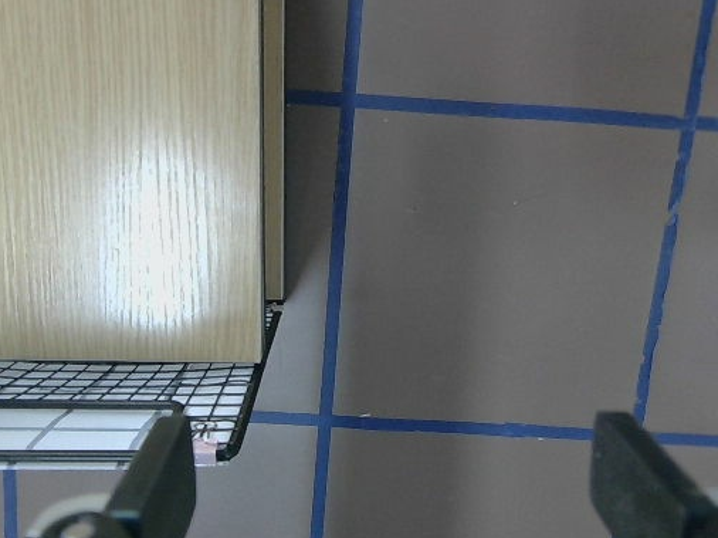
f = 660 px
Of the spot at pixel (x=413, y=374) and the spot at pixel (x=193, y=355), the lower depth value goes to the spot at pixel (x=193, y=355).
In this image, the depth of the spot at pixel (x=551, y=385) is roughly 49.9 cm.
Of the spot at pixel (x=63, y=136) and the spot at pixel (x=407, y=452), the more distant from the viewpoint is the spot at pixel (x=407, y=452).
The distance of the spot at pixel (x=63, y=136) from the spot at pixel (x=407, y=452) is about 32.6 cm.
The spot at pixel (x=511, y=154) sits 47.5 cm from the camera.
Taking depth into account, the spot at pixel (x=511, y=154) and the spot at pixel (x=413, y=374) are 17.6 cm apart.
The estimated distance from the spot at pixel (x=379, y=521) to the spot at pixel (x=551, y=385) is 16.9 cm.
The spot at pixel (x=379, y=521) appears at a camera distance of 50.9 cm.
